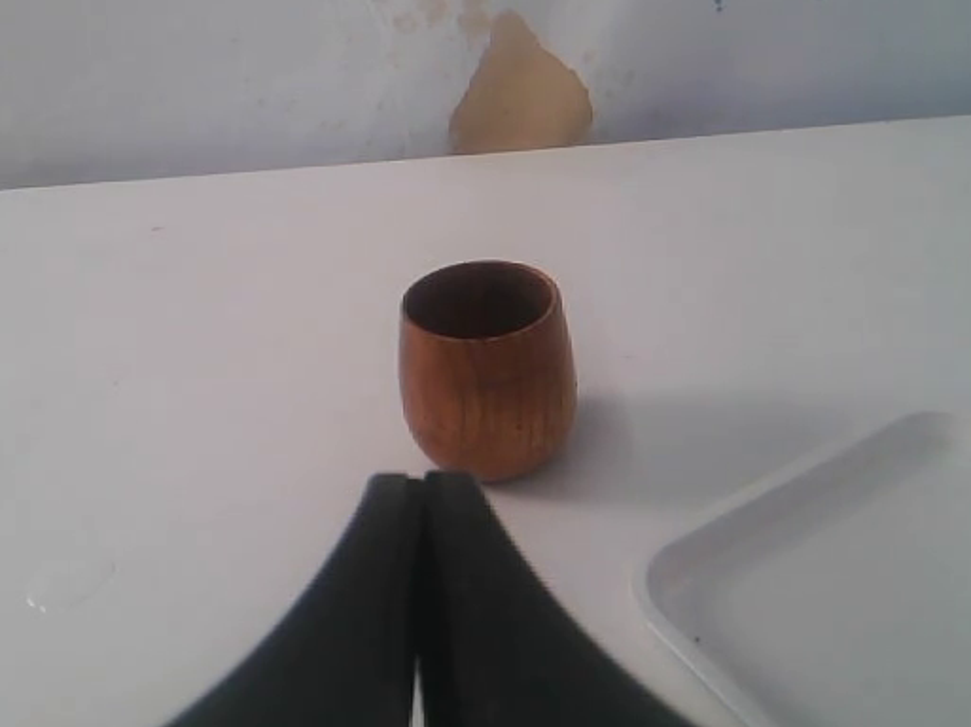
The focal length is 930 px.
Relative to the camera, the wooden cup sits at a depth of 357 mm.
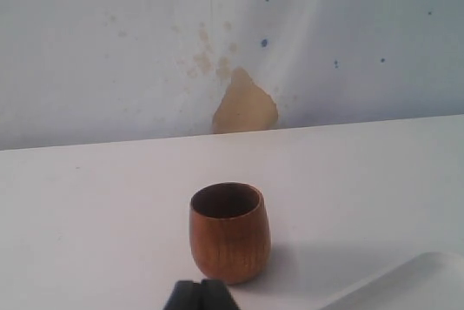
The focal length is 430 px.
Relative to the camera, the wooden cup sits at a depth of 357 mm.
